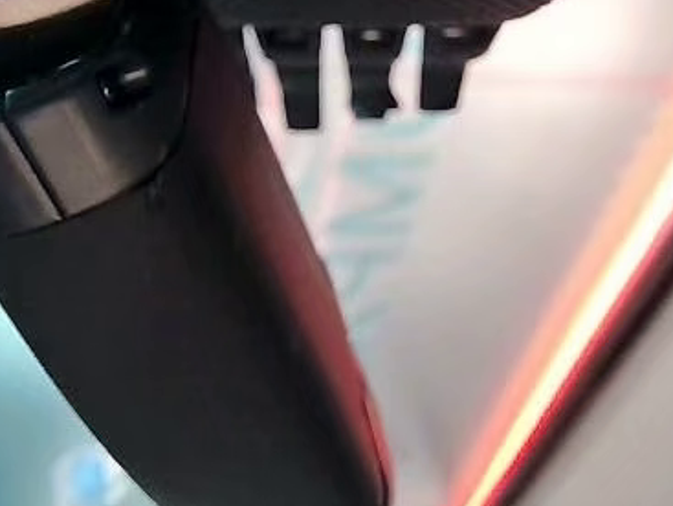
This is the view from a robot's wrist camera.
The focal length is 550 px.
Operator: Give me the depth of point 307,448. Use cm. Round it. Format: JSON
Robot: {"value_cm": 8}
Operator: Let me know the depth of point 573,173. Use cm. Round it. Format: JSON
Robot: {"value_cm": 70}
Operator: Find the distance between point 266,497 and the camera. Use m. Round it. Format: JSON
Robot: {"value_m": 0.08}
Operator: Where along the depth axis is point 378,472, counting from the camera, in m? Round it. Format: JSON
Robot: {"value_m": 0.10}
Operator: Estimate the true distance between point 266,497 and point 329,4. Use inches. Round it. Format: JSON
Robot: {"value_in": 3}
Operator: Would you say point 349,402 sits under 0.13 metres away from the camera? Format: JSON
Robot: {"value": true}
